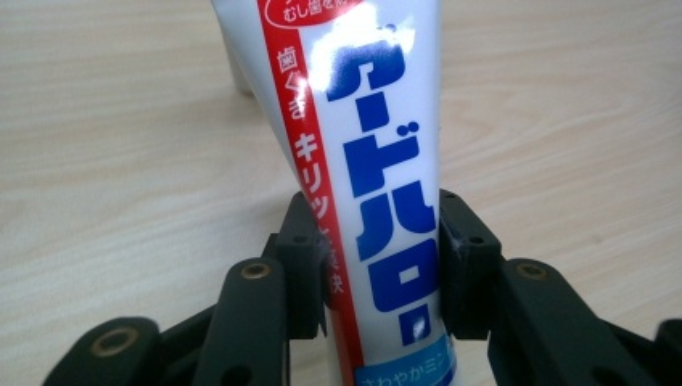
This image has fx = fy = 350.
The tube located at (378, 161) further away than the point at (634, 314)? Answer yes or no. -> No.
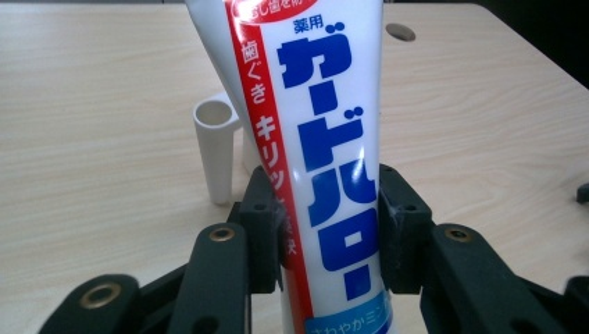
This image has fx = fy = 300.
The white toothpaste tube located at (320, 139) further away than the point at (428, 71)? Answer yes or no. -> No.
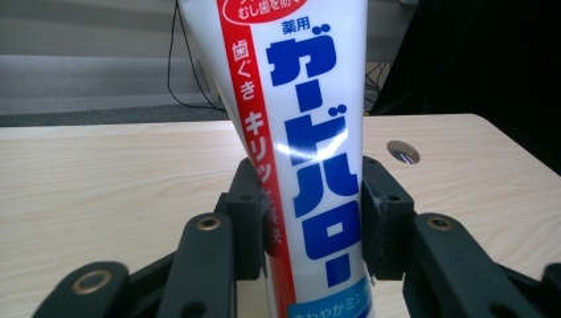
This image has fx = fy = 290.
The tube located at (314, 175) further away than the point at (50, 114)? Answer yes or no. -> No.
